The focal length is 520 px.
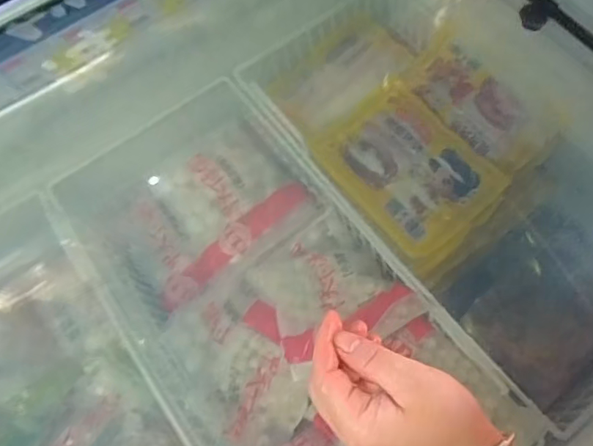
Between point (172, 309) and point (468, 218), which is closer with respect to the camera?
point (468, 218)

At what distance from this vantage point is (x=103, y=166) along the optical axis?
768mm

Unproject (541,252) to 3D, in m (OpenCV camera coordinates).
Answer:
(0.360, 0.044, 0.705)

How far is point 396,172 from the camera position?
0.649 meters

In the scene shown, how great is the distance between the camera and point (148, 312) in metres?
0.746

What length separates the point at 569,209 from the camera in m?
0.707

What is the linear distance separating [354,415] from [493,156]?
0.462 m

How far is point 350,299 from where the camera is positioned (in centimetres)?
61.0

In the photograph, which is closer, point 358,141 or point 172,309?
point 358,141

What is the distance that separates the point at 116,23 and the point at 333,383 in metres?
0.554

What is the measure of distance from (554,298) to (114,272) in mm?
595

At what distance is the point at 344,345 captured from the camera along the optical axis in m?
0.312

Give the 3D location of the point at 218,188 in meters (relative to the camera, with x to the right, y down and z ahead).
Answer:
(-0.107, -0.051, 0.797)

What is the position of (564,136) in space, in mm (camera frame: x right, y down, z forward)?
(341, -112, 607)

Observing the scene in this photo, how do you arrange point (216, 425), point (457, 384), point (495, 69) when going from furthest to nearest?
point (495, 69) > point (216, 425) > point (457, 384)

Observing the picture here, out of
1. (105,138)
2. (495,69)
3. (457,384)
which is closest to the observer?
(457,384)

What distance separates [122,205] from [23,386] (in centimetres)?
26.9

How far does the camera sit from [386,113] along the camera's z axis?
686 millimetres

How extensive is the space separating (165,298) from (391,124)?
0.410 m

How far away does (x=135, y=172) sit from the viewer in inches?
31.54

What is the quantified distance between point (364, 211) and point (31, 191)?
43.6 cm

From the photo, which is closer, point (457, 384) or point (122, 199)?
point (457, 384)

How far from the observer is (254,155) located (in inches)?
33.01
